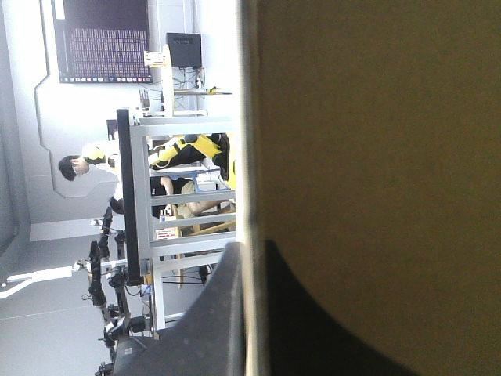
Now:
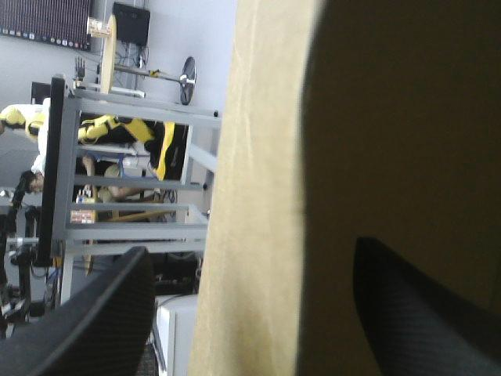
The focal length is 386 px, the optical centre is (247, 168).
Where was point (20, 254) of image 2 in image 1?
[114, 276]
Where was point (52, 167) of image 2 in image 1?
[128, 191]
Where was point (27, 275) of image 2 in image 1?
[123, 294]
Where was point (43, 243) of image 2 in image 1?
[132, 262]
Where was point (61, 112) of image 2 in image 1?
[129, 139]
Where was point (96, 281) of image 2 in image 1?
on the gripper
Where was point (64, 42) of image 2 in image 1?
[129, 79]
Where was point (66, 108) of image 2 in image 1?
[133, 135]
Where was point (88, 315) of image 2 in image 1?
on the gripper
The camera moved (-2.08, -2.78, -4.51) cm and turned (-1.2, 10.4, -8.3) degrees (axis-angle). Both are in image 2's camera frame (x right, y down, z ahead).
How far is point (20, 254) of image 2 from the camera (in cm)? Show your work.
Same point in image 1: (114, 276)
Lens distortion: small
With the camera's turn undone = (114, 276) rotated by (1.2, -10.4, 8.3) degrees = (15, 249)
Parallax in x = 15 - 20 = -5 px, too small to triangulate
Estimated depth ~ 326.3 cm
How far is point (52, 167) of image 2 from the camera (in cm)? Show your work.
Same point in image 1: (128, 191)
Lens distortion: small
With the camera's turn undone = (128, 191) rotated by (1.2, -10.4, 8.3) degrees = (44, 160)
Parallax in x = 44 - 52 = -8 px, too small to triangulate
Estimated depth ~ 248.8 cm
